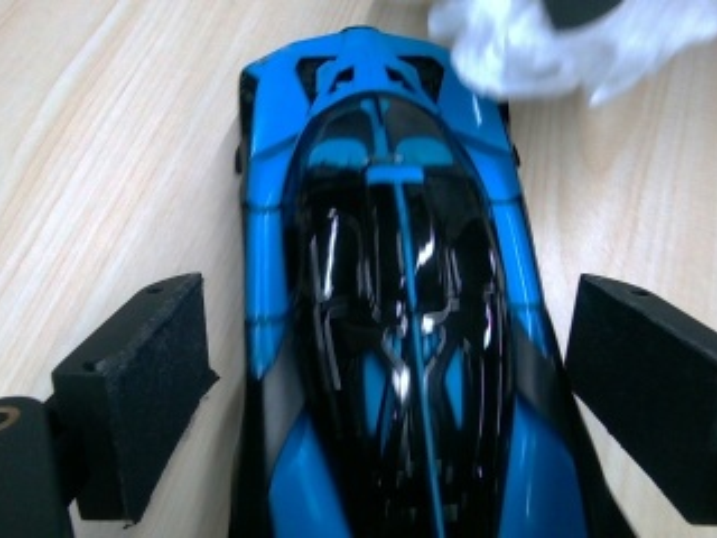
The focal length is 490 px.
1. From where this photo was taken, how far away is point (303, 453)? Reply in plain English.
Relative to the camera, point (303, 453) sits at a depth of 7.3 centimetres.
2. From where this photo was taken, how far away is point (294, 218)? Reply in plain English.
Relative to the camera, point (294, 218) sits at a depth of 8.8 centimetres.
3. From where this photo was taken, how far away is point (189, 442)? Reply in plain English.
Relative to the camera, point (189, 442) sits at a depth of 10.8 centimetres.
4. From where this photo was taken, how far away is point (151, 346)? Reply in plain English.
Relative to the camera, point (151, 346) sits at a depth of 7.0 centimetres.
5. From where this photo was taken, how far away is point (28, 144)? Reply in plain English.
Relative to the camera, point (28, 144) sits at a depth of 13.4 centimetres.
6. From where this photo was taken, how far away is point (310, 84)? Reply in plain English.
Relative to the camera, point (310, 84) sits at a depth of 10.4 centimetres.
7. What's the distance between point (28, 144) and point (151, 346)? Reply in plain English.
The vector from point (28, 144) to point (151, 346) has a length of 10.1 centimetres.
